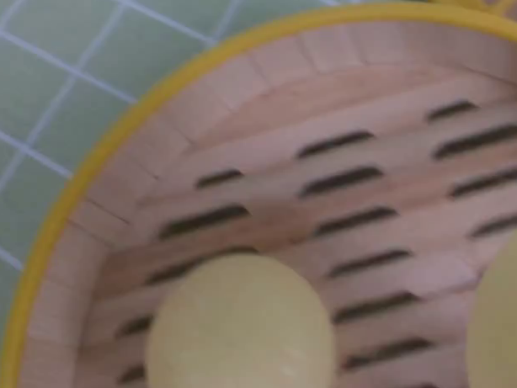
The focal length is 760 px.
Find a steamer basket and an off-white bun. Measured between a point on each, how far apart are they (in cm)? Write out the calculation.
Steamer basket: at (354, 146), depth ~ 26.6 cm
Off-white bun: at (242, 359), depth ~ 21.1 cm
Difference across the image ~ 6.5 cm
Depth difference = 26.6 - 21.1 = 5.5 cm
Straight-line distance = sqrt(difference across the image**2 + depth difference**2) = sqrt(6.5**2 + 5.5**2) = 8.5 cm
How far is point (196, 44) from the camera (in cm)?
33.2
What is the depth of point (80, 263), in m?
0.249
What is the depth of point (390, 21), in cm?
25.5
